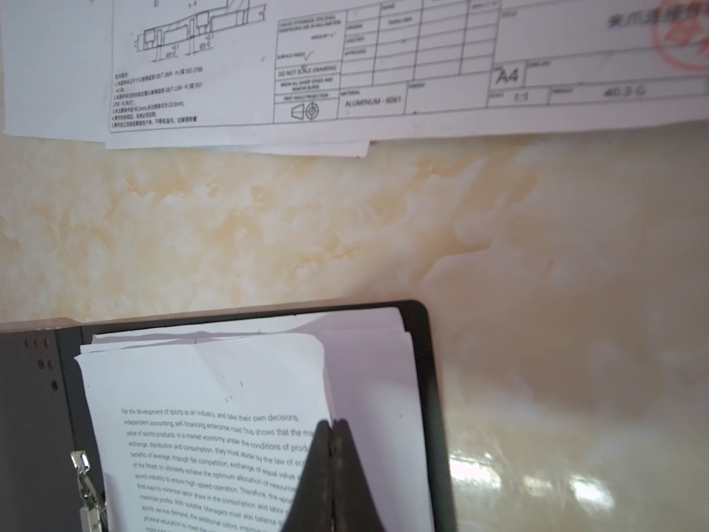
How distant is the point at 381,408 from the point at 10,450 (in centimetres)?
35.5

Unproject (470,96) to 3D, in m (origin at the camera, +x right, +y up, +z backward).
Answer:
(0.039, 0.054, -0.105)

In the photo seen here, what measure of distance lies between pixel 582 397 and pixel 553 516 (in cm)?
4.1

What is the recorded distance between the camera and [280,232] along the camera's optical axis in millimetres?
135

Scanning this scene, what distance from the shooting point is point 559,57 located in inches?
3.78

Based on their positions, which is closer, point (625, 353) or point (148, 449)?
point (625, 353)

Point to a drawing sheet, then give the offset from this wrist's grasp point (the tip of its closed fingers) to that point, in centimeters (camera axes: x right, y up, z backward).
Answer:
[323,69], offset (-0.5, 12.5, -2.7)

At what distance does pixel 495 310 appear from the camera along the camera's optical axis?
108mm

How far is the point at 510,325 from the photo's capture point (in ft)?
0.350

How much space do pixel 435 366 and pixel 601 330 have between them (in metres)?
0.052

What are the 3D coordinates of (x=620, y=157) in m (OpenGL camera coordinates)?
(0.077, 0.030, -0.094)

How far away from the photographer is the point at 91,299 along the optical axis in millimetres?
190

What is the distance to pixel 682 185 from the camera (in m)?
0.090

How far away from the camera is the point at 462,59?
0.105 m

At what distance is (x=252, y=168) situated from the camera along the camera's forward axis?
0.450ft

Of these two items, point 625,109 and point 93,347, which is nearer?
point 625,109

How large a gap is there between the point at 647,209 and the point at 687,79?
33mm

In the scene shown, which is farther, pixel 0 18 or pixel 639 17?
pixel 0 18
